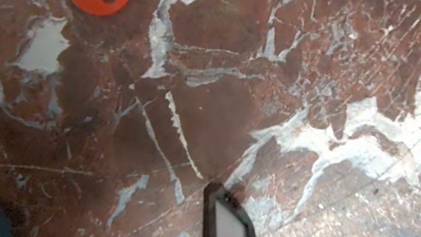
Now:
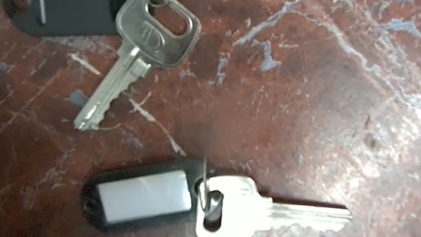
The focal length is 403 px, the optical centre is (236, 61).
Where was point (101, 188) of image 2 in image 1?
out of view
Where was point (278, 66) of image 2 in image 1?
out of view
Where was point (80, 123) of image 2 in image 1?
out of view
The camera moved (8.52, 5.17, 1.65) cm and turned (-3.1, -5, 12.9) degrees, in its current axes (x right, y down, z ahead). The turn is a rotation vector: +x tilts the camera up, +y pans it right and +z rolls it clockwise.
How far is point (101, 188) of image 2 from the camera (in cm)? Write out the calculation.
Match in image 1: out of view, so can't triangulate
Depth by eye ≈ 13.6 cm
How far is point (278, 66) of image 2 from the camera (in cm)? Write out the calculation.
Match in image 1: out of view, so can't triangulate
Depth by eye ≈ 13.4 cm
